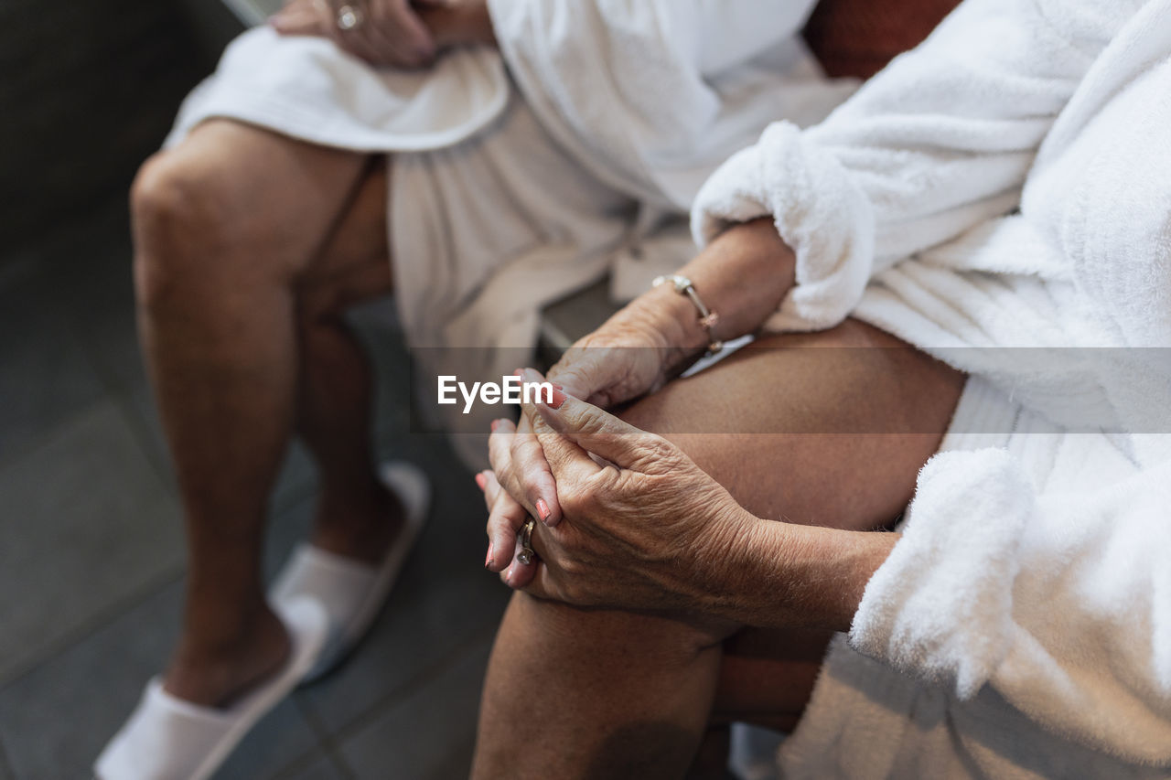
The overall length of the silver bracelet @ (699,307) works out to 6 centimetres.
